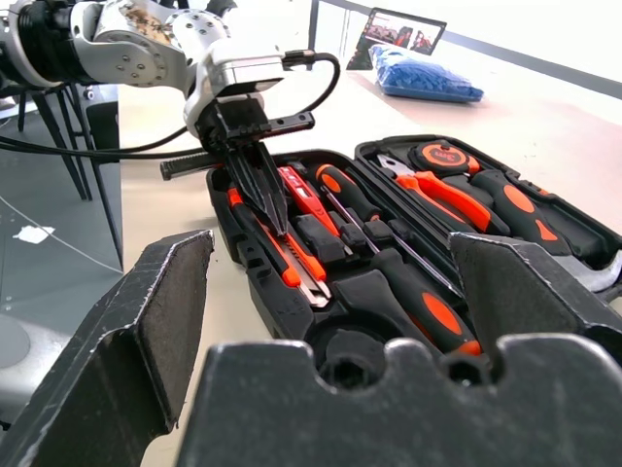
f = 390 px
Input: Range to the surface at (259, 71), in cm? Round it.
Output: It's 26 centimeters away.
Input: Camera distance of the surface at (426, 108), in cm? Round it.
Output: Estimated at 63 centimeters.
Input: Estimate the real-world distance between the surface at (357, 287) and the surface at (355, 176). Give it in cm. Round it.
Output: I'd say 14 centimeters.
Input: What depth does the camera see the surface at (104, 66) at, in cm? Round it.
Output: Approximately 30 centimeters.
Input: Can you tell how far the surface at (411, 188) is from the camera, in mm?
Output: 336 millimeters or so.
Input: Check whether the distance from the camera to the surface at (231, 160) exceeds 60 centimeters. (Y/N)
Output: N
